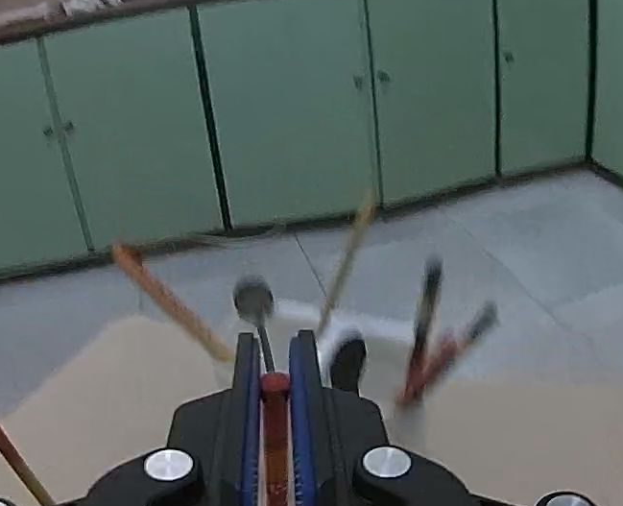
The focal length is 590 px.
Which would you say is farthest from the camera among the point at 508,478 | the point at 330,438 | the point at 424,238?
the point at 424,238

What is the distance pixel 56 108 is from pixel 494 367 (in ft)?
4.37

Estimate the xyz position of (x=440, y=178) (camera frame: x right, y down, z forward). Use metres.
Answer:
(0.428, -0.243, 1.916)

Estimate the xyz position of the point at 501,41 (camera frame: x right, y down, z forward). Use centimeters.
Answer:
(63.2, -67.6, 177.4)

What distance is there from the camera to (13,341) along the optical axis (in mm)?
1463

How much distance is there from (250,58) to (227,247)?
23.42 inches

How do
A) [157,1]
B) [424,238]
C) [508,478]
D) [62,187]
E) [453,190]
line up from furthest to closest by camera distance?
[453,190], [424,238], [62,187], [157,1], [508,478]

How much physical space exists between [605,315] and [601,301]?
64 millimetres

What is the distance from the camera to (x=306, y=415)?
0.09 metres

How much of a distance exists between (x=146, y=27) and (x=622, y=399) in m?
1.46

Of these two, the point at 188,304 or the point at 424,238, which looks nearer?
the point at 188,304

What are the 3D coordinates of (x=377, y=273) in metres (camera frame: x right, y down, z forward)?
(0.185, 0.057, 1.643)

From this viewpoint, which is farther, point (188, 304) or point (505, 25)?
point (505, 25)

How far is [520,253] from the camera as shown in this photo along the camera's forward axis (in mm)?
1657

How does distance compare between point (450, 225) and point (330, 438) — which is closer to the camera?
point (330, 438)

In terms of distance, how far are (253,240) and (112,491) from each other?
5.953 feet

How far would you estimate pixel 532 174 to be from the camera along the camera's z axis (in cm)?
211.4

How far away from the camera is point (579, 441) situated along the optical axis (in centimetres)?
43.4

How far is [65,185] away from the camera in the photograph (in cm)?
163.1

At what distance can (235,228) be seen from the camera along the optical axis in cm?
183.1

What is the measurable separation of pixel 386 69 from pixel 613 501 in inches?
59.23

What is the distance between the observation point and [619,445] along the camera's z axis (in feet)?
1.38

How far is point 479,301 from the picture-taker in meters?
1.48
